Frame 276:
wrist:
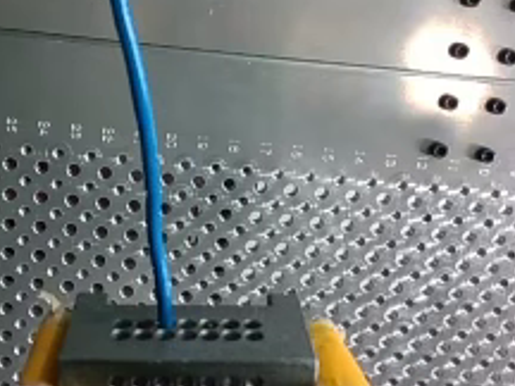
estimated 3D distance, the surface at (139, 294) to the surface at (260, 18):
193 mm.
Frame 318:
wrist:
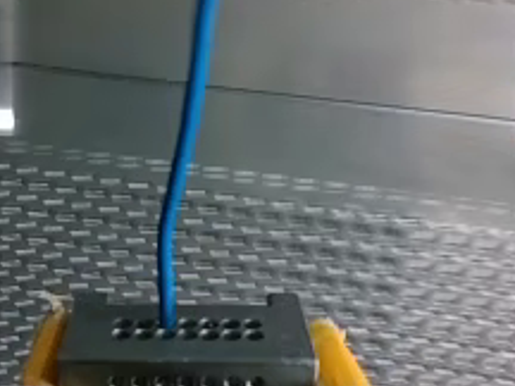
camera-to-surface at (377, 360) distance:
506 mm.
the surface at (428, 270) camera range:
491 mm.
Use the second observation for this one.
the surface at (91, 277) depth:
503 mm.
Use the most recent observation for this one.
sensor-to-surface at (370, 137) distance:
474 mm.
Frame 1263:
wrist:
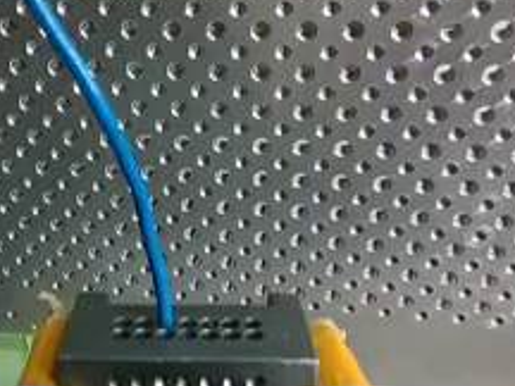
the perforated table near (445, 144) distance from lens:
352 mm.
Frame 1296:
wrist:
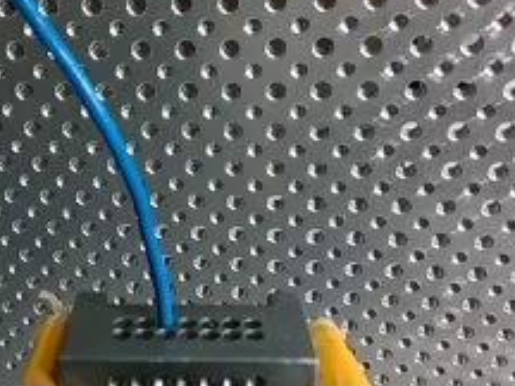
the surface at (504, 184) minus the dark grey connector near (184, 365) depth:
237 mm.
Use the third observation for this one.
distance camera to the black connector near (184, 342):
118 mm.
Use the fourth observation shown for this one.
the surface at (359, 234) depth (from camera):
373 mm.
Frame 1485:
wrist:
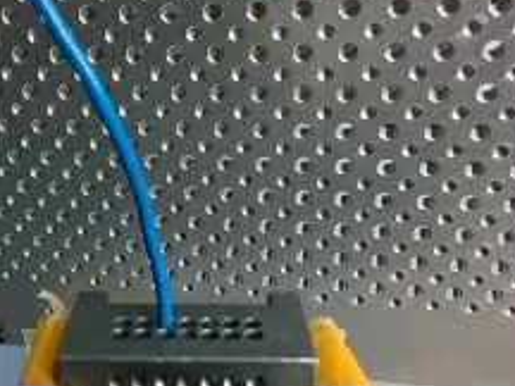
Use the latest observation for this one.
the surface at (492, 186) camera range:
367 mm.
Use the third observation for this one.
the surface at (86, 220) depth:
405 mm.
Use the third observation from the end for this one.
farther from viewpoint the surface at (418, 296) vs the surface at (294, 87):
The surface at (418, 296).
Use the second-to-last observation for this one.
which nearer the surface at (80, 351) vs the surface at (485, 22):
The surface at (80, 351).
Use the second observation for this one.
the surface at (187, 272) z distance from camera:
499 mm.
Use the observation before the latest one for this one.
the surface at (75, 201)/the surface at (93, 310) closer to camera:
The surface at (93, 310).
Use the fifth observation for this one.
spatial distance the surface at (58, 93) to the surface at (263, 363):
282 mm.
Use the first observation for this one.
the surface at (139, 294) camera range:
473 mm.
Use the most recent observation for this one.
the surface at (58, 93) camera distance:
365 mm.
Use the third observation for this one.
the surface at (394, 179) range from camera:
367 mm.
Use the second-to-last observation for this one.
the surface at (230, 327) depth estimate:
122 mm.
